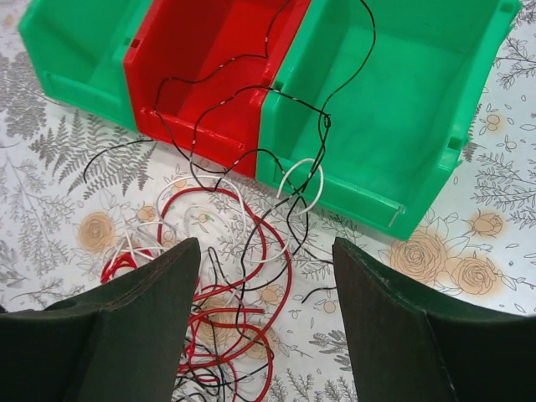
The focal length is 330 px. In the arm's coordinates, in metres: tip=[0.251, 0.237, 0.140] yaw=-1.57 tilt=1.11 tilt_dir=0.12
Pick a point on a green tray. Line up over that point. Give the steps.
Green tray: at (403, 116)
Spot straight below the gripper: (303, 262)
Error right in the image ≈ 0.086 m
Error up in the image ≈ 0.117 m
Image right, in the arm's axes = (cos(yaw), sin(yaw)) = (cos(-1.57), sin(-1.57)) = (0.001, -1.000)
Image up, in the arm's axes = (-sin(yaw), cos(yaw)) = (1.000, 0.001)
Move = error right * image right + error up * image up = 0.086 * (0.001, -1.000) + 0.117 * (1.000, 0.001) = (0.117, -0.086) m
New position = tip + move = (0.251, 0.237) + (0.117, -0.086) = (0.368, 0.151) m
Length of the move = sqrt(0.117^2 + (-0.086)^2) = 0.145 m
Lined up already (within 0.02 m)? 0.145 >= 0.02, so no
